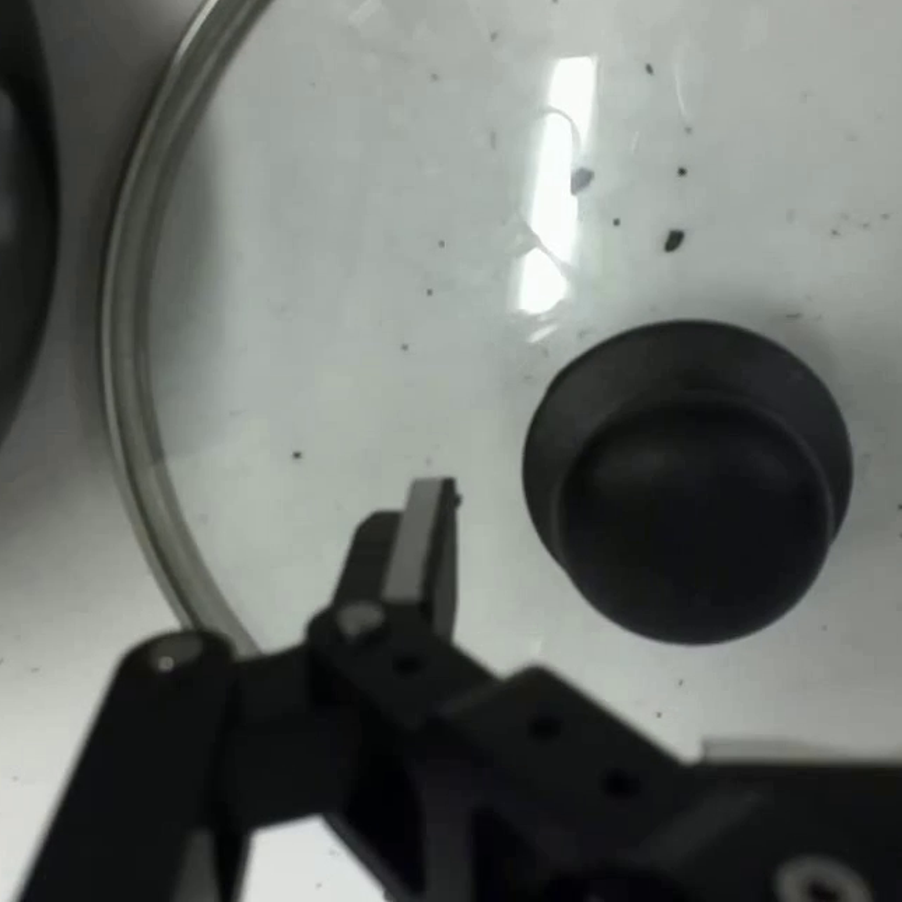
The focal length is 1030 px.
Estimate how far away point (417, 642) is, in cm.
11.2
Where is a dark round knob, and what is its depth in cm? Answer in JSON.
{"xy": [684, 438], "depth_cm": 18.1}
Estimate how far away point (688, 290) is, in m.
0.21
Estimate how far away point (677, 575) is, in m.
0.19
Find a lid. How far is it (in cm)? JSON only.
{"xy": [758, 221], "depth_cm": 20.9}
